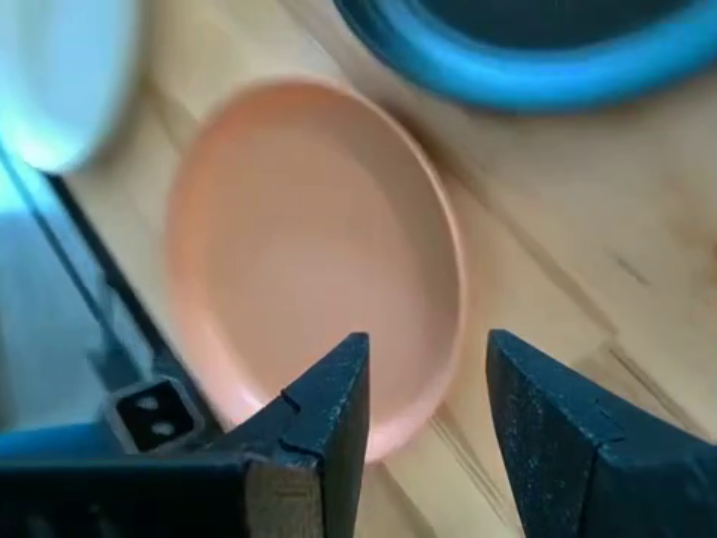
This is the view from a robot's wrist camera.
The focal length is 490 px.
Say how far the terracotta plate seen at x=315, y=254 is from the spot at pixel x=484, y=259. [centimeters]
9.0
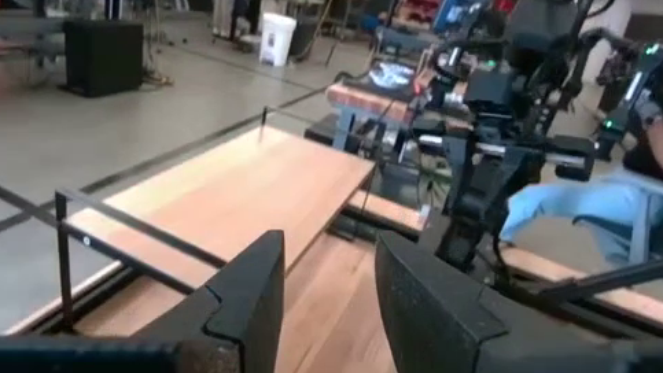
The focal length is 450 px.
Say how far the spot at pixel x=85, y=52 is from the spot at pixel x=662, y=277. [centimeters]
390.5
